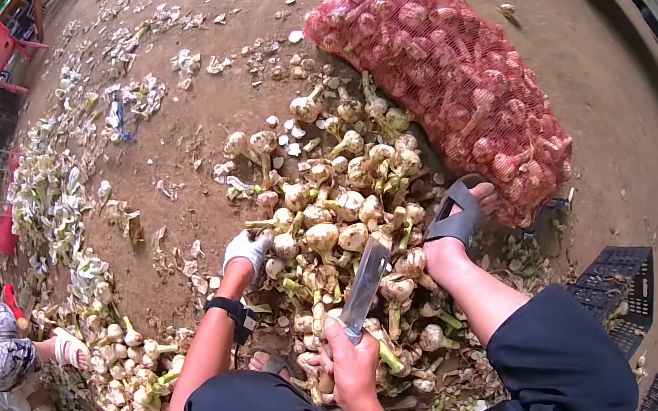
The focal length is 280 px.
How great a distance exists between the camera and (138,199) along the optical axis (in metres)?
0.66

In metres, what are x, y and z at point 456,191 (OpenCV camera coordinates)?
(0.274, -0.033, 0.550)

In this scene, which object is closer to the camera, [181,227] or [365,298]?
[365,298]

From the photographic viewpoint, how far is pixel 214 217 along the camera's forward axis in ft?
2.13

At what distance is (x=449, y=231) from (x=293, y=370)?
1.601ft

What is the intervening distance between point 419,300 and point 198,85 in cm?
81.7

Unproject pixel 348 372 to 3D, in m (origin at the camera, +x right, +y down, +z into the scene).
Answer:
(0.027, 0.208, 0.303)

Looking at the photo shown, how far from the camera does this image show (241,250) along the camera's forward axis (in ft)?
1.71

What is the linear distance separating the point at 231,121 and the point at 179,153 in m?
0.17

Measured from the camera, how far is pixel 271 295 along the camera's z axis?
0.61m

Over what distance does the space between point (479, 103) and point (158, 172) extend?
0.81 metres

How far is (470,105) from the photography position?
477 millimetres

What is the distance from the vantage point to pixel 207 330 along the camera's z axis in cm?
35.9

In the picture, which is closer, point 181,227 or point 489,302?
point 489,302

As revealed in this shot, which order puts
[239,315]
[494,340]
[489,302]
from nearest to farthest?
1. [494,340]
2. [489,302]
3. [239,315]

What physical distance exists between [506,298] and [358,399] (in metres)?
0.25

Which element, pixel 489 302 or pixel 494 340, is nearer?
pixel 494 340

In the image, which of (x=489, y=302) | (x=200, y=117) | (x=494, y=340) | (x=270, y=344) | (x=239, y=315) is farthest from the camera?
(x=200, y=117)

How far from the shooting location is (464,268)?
0.46 metres

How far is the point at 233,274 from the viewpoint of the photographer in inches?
18.26

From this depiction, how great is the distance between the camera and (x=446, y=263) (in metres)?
0.48

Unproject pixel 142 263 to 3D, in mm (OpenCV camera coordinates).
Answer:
(-527, 155, 645)

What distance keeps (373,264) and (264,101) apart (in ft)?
1.72
